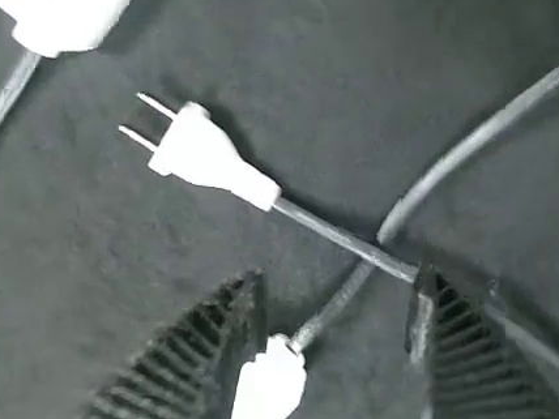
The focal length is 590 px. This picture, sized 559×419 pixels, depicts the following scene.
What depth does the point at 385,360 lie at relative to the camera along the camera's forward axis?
0.208m

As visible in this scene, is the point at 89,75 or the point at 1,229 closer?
the point at 89,75

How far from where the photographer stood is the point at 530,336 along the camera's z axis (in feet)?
0.636

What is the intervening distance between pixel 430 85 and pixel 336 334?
9.2 cm

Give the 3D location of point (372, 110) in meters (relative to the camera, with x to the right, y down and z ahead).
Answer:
(0.029, -0.031, 0.184)

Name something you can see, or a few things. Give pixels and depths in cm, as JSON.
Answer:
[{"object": "loose plug", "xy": [193, 141], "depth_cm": 18.8}]

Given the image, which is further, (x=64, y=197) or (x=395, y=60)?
(x=64, y=197)

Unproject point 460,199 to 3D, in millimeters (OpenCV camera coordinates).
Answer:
(58, -3, 186)

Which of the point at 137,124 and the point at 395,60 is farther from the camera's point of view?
the point at 137,124

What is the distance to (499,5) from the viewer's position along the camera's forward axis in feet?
0.551

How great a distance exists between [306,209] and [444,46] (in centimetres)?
6.8

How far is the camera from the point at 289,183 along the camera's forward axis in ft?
0.647

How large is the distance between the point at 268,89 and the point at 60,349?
5.19 inches

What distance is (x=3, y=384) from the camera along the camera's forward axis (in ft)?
0.813

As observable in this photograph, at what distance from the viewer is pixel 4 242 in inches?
8.96

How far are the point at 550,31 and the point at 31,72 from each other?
0.166 m

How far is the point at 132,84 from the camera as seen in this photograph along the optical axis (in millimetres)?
199

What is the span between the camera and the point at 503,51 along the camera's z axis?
0.171 metres
